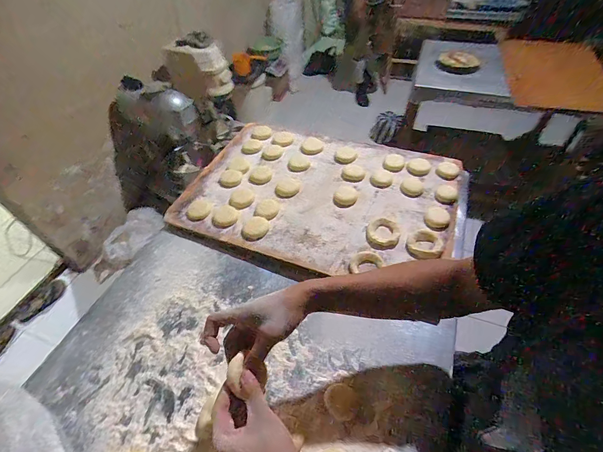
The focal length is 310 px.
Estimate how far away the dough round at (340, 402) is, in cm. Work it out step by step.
Edge pixels: (341, 382), (341, 421)
Actual span: about 6.1 cm
Span in the image = 421 - 382 = 39 px
Depth = focal length * actual span / span in the image = 310 * 6.1 / 39 = 48.5 cm
